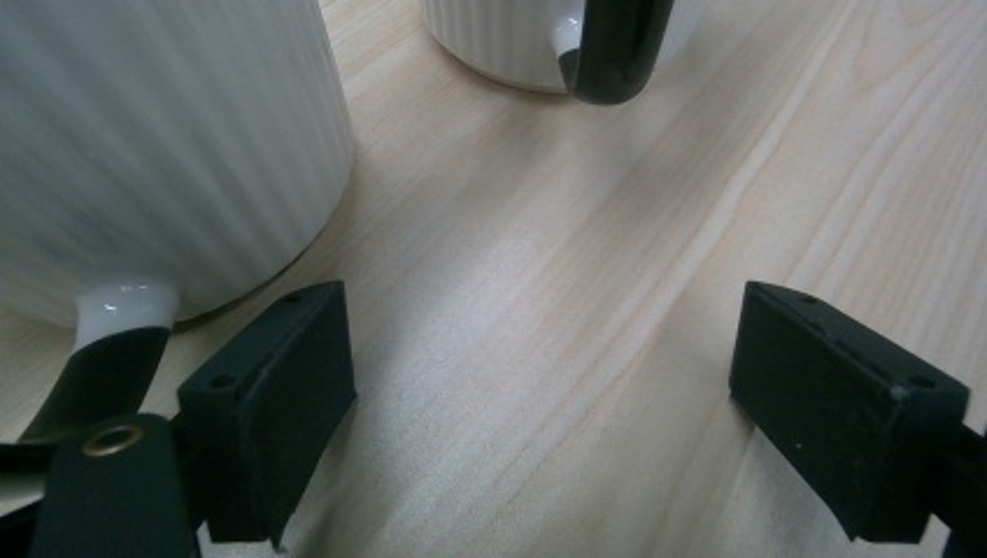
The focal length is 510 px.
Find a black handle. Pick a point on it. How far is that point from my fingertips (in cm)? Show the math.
Where the fingertips would meet: pixel (536, 312), depth ≈ 11.4 cm
Black handle: pixel (608, 66), depth ≈ 8.7 cm
Ahead = object depth - fingertip depth = 8.7 - 11.4 = -2.7 cm
Right of the fingertips ≈ 1.0 cm
Down from the fingertips ≈ -4.4 cm
Straight-line distance = √(ahead² + right² + down²) = √((-2.7)² + 1.0² + (-4.4)²) = 5.3 cm
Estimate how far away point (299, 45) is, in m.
0.087
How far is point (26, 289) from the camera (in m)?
0.082
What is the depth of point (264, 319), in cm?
7.6
